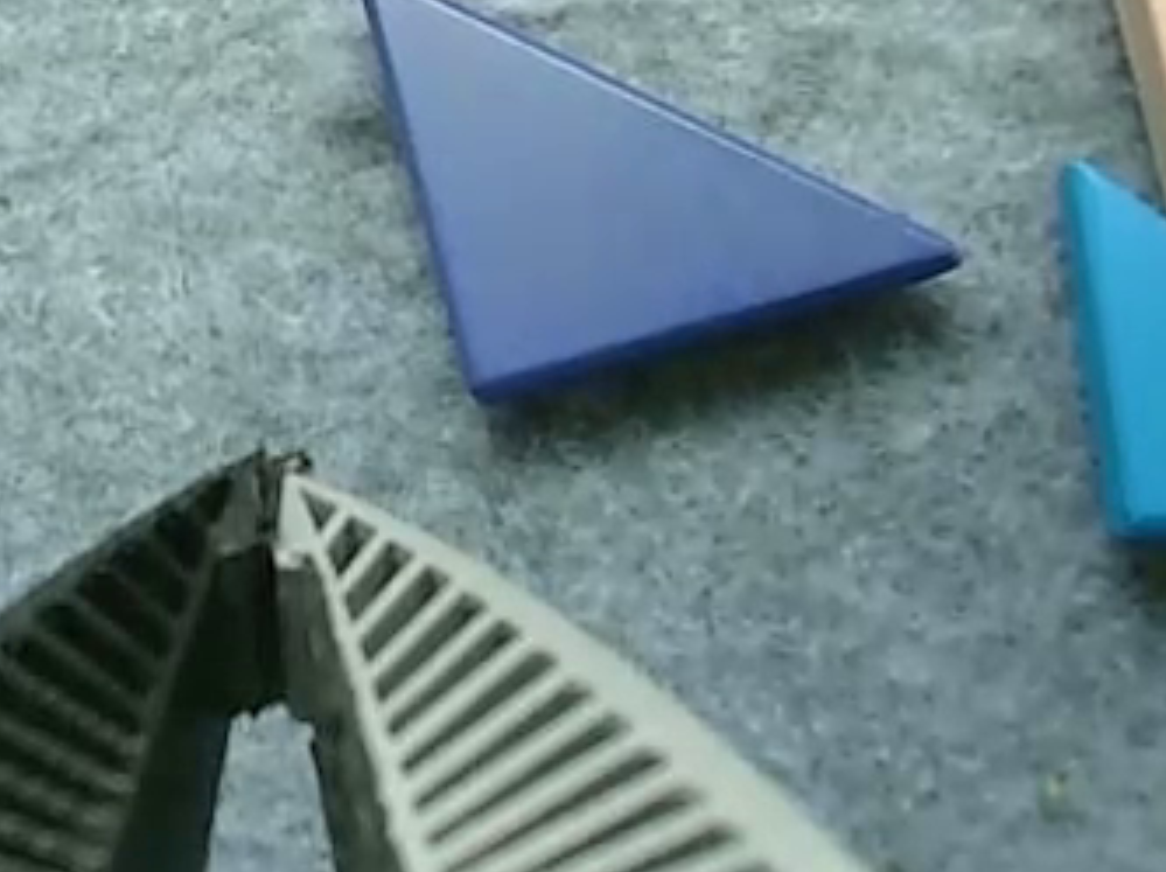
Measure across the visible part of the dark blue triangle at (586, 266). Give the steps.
True size: about 3.1 cm
Edges: (526, 392), (665, 105)
Apparent size = sqrt((665 - 526)^2 + (392 - 105)^2) = 319 px
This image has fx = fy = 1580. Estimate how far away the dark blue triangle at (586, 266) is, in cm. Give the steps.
Depth = focal length * true size / apparent size = 1580 * 3.1 / 319 = 15.4 cm
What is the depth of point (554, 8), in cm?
16.7
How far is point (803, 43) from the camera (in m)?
0.160
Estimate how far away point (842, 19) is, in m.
0.160
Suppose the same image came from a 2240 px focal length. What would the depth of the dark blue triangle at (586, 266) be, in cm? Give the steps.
Depth = focal length * true size / apparent size = 2240 * 3.1 / 319 = 21.8 cm
